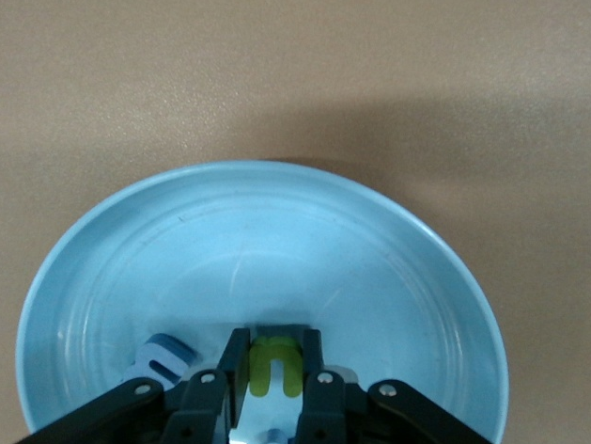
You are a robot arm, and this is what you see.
### i need the depth for the point at 163,319
(Unit: m)
Approximately 0.165m.

### i need the depth for the yellow-green letter at pixel 266,357
(Unit: m)
Approximately 0.147m.

### i need the depth for the point at 518,62
(Unit: m)
Approximately 0.138m.

### i need the depth for the point at 170,26
(Unit: m)
Approximately 0.142m.

### i need the depth for the blue letter at pixel 163,356
(Unit: m)
Approximately 0.162m.

### i need the depth for the point at 388,221
(Unit: m)
Approximately 0.133m.

### For this image, determine the depth of the point at 293,30. (Unit: m)
Approximately 0.140m.

